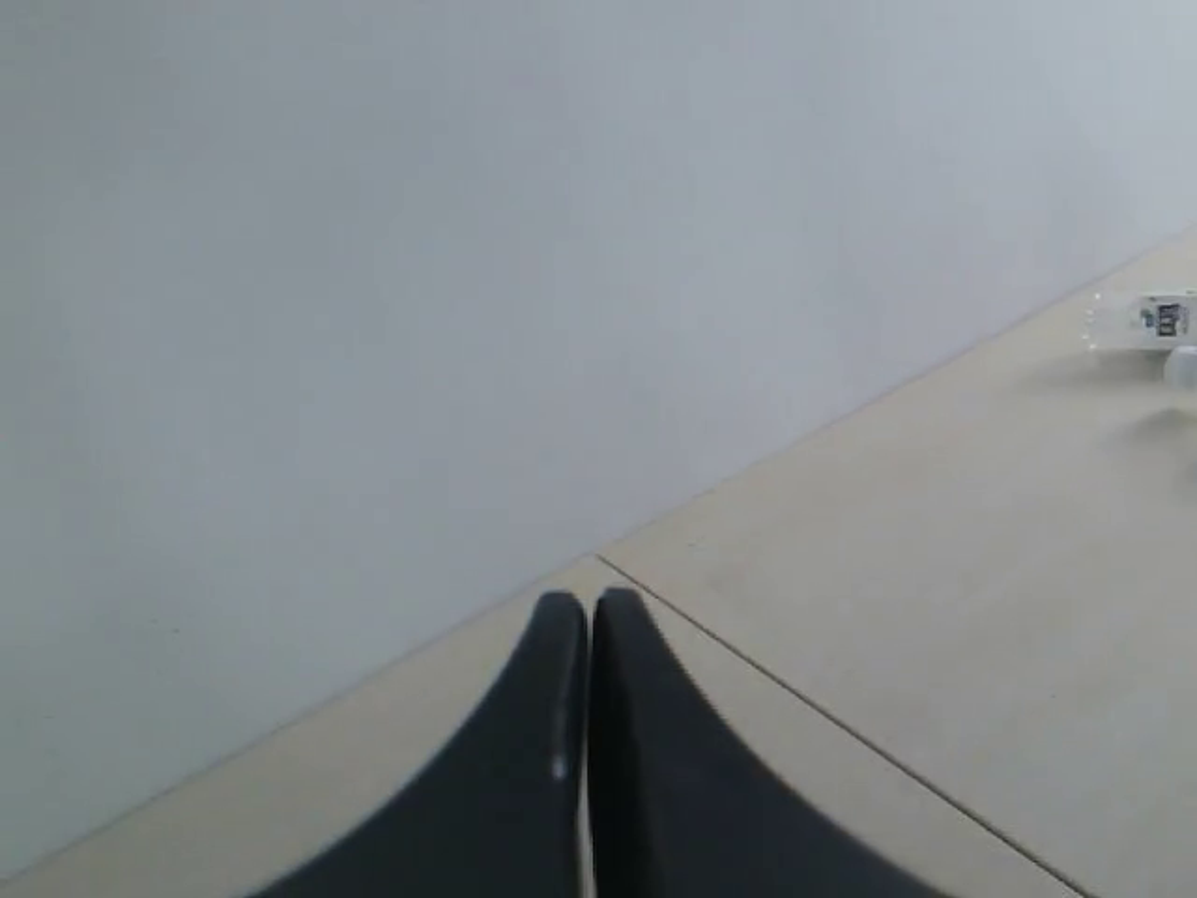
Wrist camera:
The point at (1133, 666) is 0.0 cm above the work surface.
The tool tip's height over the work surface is 37.3 cm.
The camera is 44.3 cm above the work surface.
